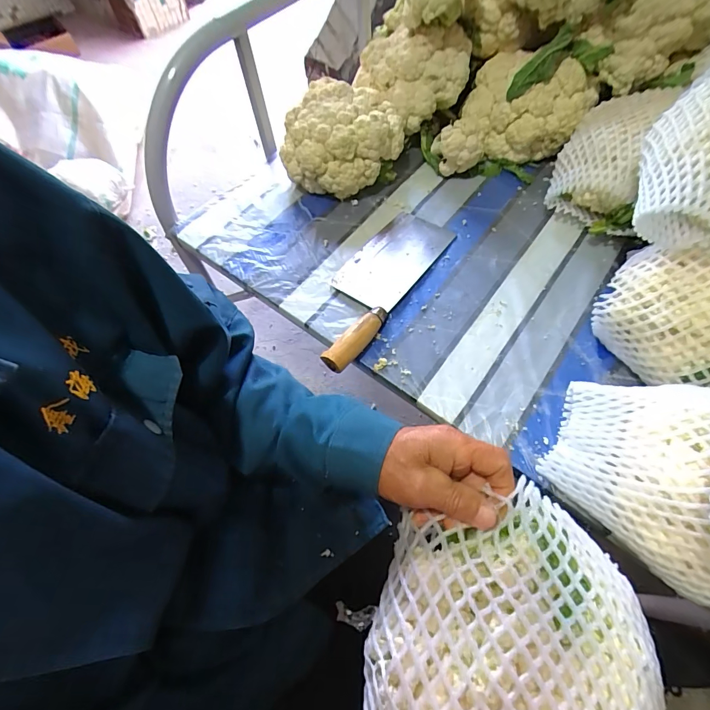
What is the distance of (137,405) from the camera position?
0.251 meters

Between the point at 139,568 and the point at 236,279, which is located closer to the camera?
the point at 139,568

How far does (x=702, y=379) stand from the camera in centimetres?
37.4

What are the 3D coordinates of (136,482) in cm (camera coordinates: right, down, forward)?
(-12.3, 7.2, 21.9)

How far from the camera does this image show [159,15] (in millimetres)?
1433

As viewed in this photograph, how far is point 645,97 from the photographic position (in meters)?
0.498

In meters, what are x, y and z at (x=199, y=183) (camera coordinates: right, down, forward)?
(-0.497, -0.548, 1.248)

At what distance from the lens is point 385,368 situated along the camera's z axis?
47.5 cm

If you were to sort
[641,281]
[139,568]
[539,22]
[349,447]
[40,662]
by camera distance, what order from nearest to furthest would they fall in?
[40,662] < [139,568] < [349,447] < [641,281] < [539,22]

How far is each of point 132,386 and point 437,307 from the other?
372mm

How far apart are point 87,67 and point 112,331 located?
1281mm

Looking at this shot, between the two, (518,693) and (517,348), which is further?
(517,348)

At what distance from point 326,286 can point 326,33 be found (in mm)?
882

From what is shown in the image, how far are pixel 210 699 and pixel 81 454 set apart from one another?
0.237 meters

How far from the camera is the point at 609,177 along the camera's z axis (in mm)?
480

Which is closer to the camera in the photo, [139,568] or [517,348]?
[139,568]

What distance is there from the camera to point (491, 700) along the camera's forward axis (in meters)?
0.224

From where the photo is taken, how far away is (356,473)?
30.3 cm

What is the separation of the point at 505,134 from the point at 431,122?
0.124 m

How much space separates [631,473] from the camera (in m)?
0.334

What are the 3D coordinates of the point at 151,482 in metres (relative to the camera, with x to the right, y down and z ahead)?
(-0.118, 0.074, 0.226)

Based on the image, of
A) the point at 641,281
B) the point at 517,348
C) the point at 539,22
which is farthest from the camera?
the point at 539,22

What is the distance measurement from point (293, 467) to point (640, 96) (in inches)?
24.65
